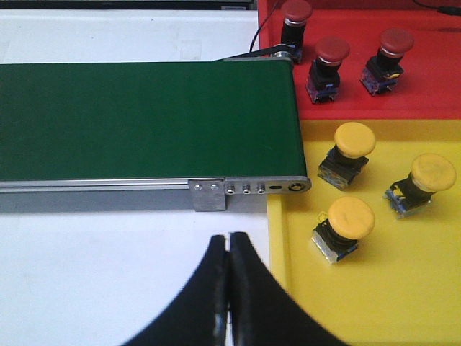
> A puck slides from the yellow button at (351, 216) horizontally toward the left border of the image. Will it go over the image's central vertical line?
yes
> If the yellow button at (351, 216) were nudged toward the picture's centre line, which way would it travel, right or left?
left
